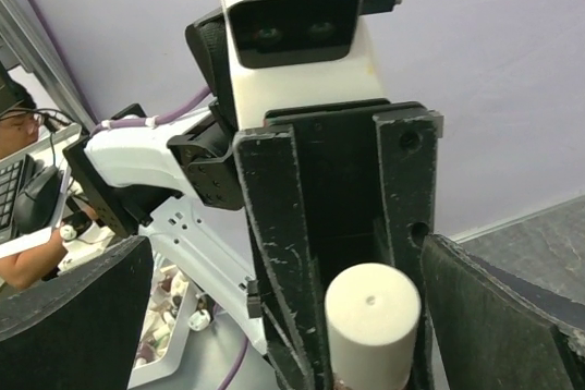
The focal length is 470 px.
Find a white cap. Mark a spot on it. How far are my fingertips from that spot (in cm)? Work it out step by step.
Where the fingertips would meet: at (286, 243), depth ~ 15.0 cm
White cap: at (373, 294), depth ~ 12.0 cm
Forward = object depth - fingertip depth = 12.0 - 15.0 = -3.0 cm
Right of the fingertips ~ 2.2 cm
Down from the fingertips ~ 1.0 cm
Distance = sqrt(forward**2 + right**2 + down**2) = sqrt((-3.0)**2 + 2.2**2 + 1.0**2) = 3.9 cm
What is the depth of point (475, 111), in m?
0.70
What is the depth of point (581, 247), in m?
0.60
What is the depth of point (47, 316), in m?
0.08
